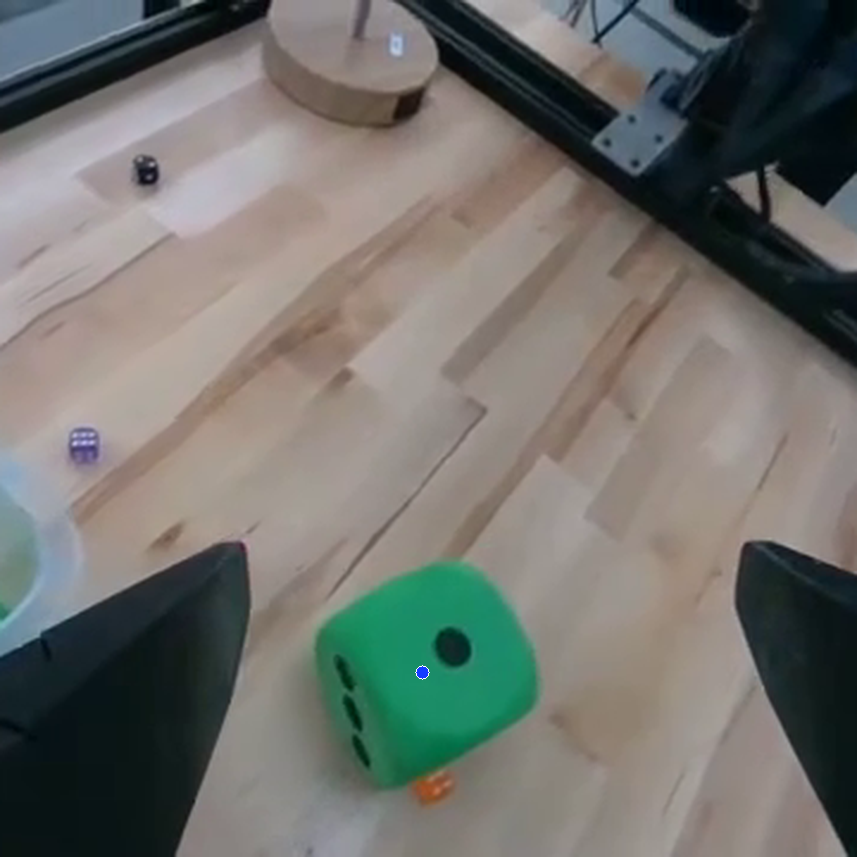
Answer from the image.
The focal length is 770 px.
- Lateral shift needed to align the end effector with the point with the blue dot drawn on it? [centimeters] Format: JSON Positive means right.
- {"right_cm": -1.3}
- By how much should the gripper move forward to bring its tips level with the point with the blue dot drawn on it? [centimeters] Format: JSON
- {"result_cm": 17.3}
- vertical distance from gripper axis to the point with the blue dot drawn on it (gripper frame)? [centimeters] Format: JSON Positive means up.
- {"up_cm": -14.8}
